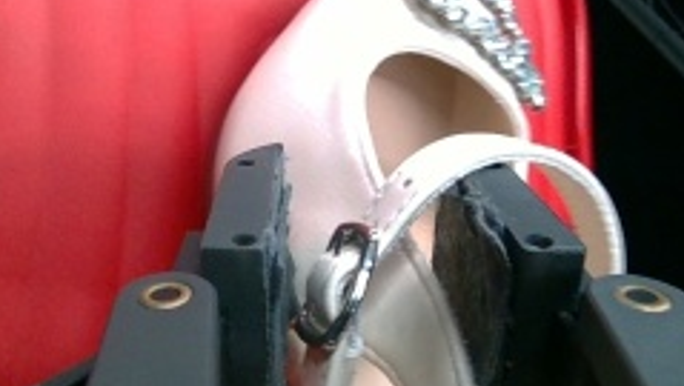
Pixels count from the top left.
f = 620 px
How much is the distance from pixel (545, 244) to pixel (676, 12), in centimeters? Around 132.0 centimeters
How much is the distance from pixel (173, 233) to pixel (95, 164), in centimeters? Around 2.4 centimeters
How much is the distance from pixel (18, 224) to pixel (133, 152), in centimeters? Around 3.0 centimeters
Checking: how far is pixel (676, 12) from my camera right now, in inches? Around 47.5 inches
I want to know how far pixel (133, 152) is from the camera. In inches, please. Around 5.4 inches
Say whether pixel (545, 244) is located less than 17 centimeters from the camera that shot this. Yes
